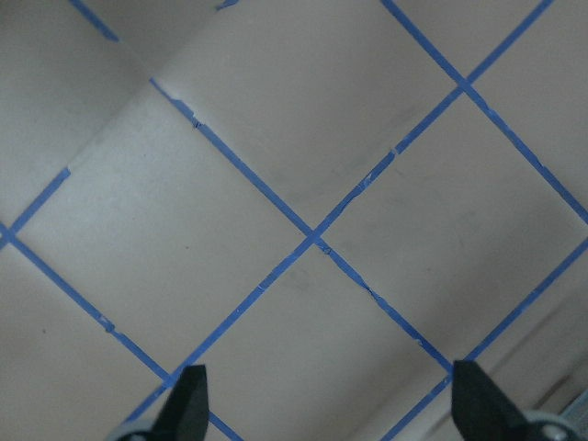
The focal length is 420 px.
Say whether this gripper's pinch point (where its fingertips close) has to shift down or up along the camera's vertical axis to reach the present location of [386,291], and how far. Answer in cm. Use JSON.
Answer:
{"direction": "down", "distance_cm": 2.6}

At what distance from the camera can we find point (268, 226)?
48.4cm

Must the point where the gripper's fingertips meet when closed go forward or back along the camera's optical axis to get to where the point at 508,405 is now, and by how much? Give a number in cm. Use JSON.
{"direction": "back", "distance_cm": 4.3}

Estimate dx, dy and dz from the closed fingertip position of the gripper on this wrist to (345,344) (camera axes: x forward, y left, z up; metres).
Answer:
(0.341, -0.044, -0.090)

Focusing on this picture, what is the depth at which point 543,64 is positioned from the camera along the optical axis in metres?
0.473

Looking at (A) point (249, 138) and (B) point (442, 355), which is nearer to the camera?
(A) point (249, 138)

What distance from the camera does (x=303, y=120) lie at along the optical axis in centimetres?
47.3

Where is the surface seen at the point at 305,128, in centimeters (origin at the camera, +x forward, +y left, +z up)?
(47.4, -0.7, 10.0)

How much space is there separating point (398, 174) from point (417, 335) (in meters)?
0.192

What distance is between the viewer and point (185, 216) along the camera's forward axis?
0.480m

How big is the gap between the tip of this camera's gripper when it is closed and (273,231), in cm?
33.0

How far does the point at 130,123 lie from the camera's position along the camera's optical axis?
467mm

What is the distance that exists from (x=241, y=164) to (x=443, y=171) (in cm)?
22.9

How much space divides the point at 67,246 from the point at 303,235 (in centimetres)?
26.8

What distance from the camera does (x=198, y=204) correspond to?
0.479 metres

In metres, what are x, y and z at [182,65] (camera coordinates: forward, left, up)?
(0.463, 0.128, 0.166)

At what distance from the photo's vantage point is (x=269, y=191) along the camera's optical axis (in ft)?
1.573

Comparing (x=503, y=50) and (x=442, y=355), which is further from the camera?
(x=442, y=355)

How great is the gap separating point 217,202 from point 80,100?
0.607 feet

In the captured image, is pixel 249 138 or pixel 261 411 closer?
pixel 249 138

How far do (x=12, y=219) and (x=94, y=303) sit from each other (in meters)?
0.131

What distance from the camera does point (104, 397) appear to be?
498 mm

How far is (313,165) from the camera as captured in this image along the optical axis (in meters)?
0.478

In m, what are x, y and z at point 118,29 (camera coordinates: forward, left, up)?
(0.457, 0.195, 0.203)

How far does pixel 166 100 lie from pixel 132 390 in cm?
33.7
